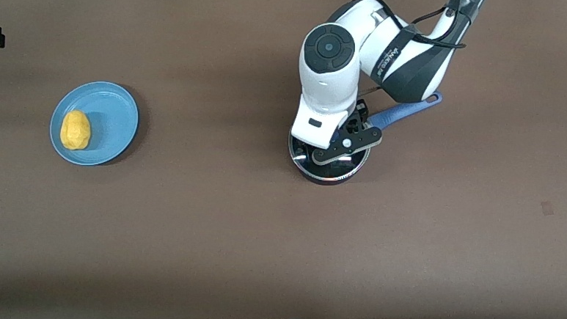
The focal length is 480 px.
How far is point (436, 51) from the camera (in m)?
0.66
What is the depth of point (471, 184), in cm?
105.7
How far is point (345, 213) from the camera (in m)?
1.04
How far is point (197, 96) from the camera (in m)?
1.12
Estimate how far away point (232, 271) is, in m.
1.00
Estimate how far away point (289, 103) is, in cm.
112.1
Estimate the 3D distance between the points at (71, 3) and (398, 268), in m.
1.01
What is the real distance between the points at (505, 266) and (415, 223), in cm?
20.2
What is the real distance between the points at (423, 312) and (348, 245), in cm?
20.0
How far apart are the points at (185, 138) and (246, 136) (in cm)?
14.0
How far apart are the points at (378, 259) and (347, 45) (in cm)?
55.6
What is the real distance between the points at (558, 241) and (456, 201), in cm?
22.6
